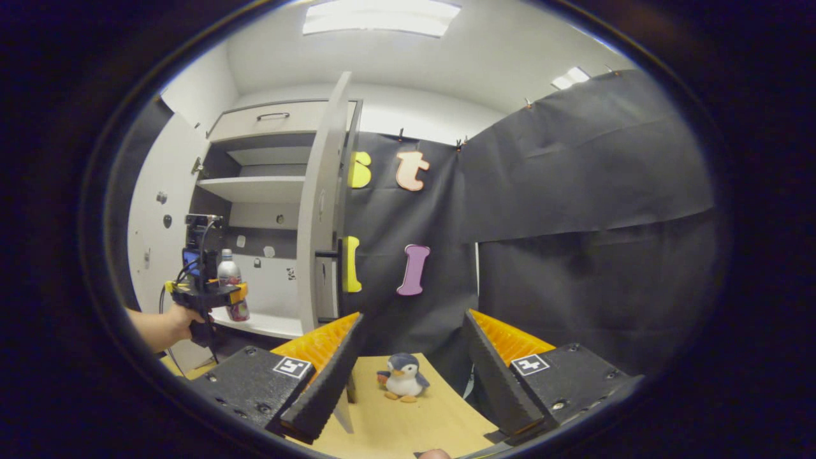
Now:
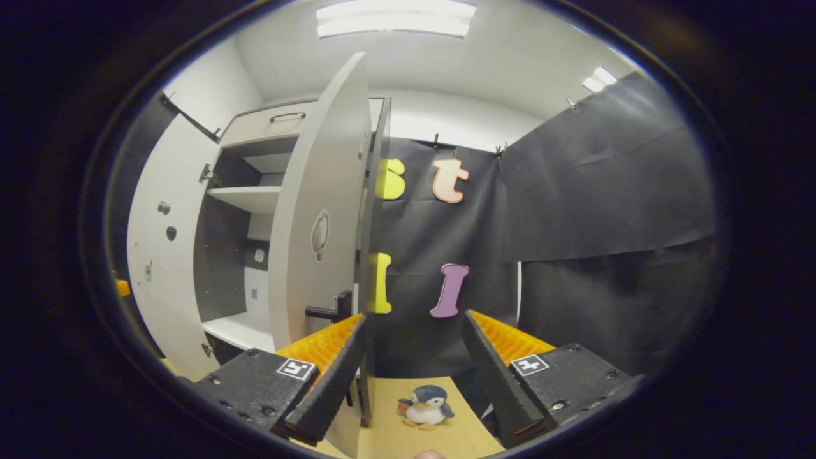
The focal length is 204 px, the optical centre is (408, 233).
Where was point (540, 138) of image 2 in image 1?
[495, 133]
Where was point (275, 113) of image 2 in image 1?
[262, 112]
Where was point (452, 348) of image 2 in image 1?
[420, 325]
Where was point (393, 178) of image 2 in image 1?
[360, 169]
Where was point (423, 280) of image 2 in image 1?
[388, 260]
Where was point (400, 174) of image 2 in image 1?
[367, 165]
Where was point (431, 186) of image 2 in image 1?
[395, 176]
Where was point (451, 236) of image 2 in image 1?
[412, 221]
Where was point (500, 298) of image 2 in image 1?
[461, 275]
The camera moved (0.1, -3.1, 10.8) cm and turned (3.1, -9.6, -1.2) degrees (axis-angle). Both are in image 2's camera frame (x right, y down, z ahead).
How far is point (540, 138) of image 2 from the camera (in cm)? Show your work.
In image 1: (495, 133)
Lens distortion: too large to triangulate
Depth ≈ 70.1 cm
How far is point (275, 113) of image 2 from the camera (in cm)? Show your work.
In image 1: (262, 112)
Lens distortion: too large to triangulate
Depth ≈ 40.1 cm
